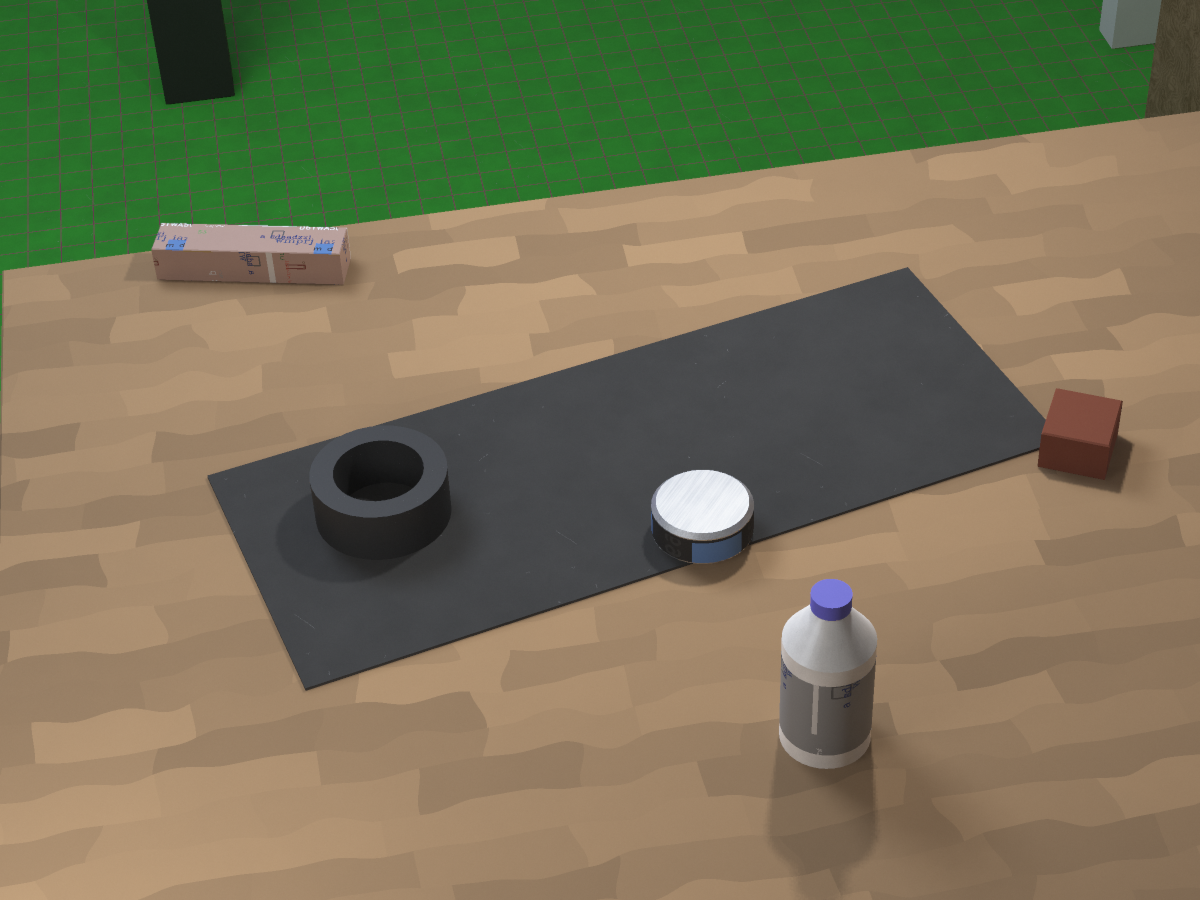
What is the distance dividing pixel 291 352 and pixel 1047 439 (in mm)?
690

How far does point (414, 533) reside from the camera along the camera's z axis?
191.3 cm

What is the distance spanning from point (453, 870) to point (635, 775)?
15.8cm

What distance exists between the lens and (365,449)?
6.442 ft

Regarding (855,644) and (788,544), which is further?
(788,544)

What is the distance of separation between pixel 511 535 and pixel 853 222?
54.1 centimetres

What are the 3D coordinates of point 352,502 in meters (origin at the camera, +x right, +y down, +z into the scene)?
(-0.203, 0.043, 1.903)

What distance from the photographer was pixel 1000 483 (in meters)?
1.971

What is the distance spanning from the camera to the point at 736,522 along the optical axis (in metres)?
1.889

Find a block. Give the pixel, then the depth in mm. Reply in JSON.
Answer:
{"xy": [1080, 433], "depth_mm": 1956}

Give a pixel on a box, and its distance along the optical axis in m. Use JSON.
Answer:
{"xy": [251, 253], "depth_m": 2.195}

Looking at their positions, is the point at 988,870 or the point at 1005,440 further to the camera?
the point at 1005,440

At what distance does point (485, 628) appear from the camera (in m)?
1.857

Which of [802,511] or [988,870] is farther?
[802,511]

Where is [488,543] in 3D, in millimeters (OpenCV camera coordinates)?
(-93, 78, 1931)

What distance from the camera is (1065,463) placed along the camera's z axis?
197.1 cm

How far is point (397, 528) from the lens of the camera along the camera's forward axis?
1.901 meters

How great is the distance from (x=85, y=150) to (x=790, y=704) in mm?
2280

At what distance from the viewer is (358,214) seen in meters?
3.520
